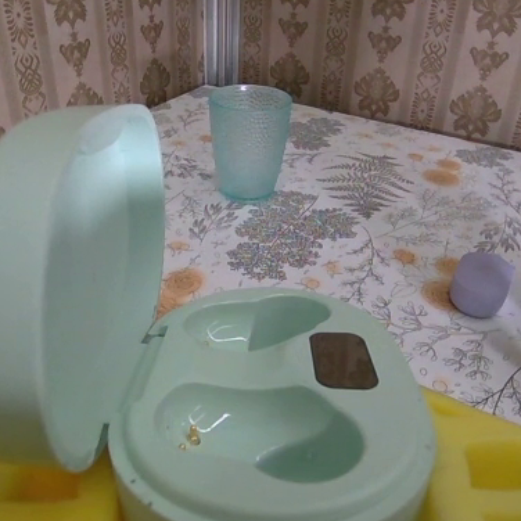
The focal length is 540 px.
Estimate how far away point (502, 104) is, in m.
0.715
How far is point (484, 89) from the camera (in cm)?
71.8
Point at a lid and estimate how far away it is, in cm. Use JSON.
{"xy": [56, 202], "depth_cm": 4.9}
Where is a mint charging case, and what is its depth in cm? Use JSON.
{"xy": [258, 417], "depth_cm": 6.9}
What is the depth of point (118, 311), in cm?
8.8
